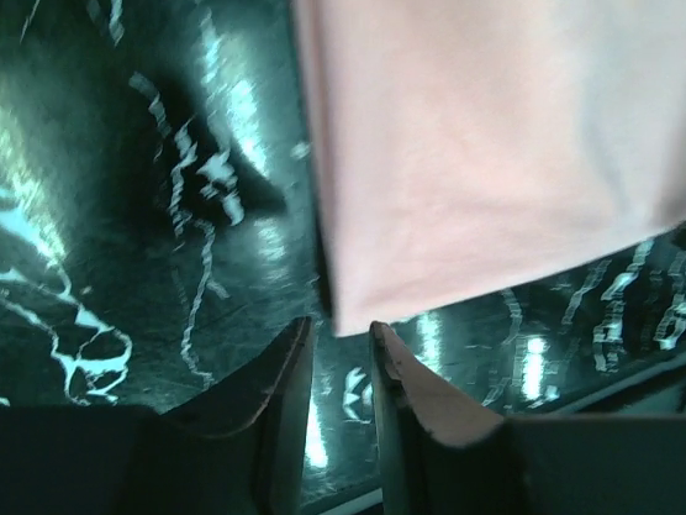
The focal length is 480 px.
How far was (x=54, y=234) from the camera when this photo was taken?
15.9 centimetres

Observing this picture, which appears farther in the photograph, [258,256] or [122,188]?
[258,256]

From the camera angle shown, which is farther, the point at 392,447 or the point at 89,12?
the point at 89,12

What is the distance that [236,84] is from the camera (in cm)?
16.2

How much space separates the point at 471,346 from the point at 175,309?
0.516ft

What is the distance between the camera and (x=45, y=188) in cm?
15.3

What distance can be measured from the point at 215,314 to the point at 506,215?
0.137 metres

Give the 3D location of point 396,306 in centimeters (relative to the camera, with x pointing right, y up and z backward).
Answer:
(2.5, -2.3, -22.4)

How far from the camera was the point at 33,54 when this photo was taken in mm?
138

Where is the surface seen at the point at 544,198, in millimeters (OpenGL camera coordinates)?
(94, 28, -224)

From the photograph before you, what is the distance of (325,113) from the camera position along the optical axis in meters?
0.176

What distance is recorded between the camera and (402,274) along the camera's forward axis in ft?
0.709

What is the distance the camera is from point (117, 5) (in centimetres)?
14.1

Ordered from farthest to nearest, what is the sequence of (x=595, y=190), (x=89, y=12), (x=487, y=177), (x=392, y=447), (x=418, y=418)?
(x=595, y=190) → (x=487, y=177) → (x=89, y=12) → (x=392, y=447) → (x=418, y=418)

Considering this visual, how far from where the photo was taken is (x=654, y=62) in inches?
8.56

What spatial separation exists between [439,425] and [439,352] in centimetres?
18.8

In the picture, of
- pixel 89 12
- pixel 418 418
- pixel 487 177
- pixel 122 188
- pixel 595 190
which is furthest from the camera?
pixel 595 190

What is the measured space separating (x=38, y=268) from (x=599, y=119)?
9.25 inches

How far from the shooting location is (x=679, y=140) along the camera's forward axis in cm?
23.9

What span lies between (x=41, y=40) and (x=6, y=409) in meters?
0.141

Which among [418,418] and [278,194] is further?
[278,194]

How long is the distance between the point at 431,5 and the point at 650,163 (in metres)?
0.147

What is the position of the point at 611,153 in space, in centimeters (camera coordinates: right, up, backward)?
(12.8, 4.9, -22.7)
